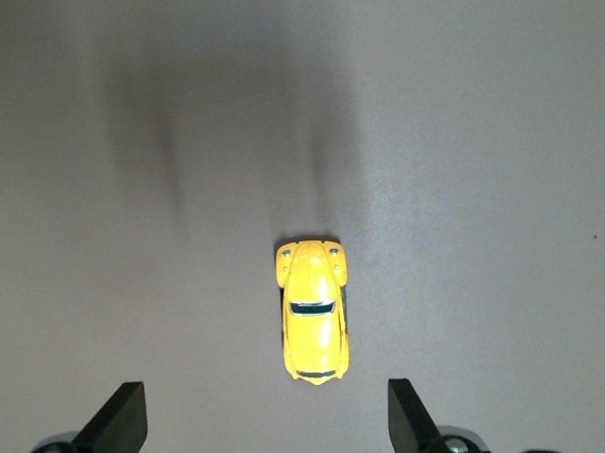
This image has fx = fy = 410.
If I drew a straight line from point (x=568, y=248) to point (x=443, y=104), how long would it be, in inches? No need to be exact. Tell me briefly. -> Estimated: 5 inches.
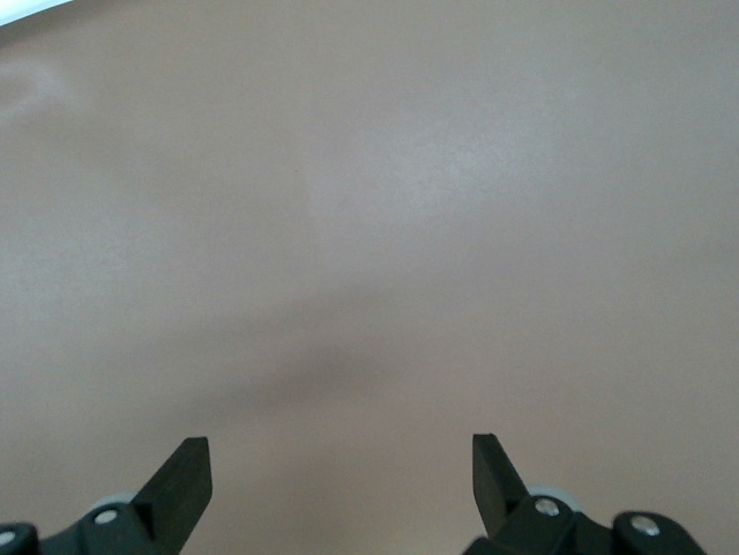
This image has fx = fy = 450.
If I drew a straight line from point (x=643, y=356) to point (x=580, y=494), how long would it be, in inches? No need to be exact. Tell me briefly. -> Estimated: 9 inches.
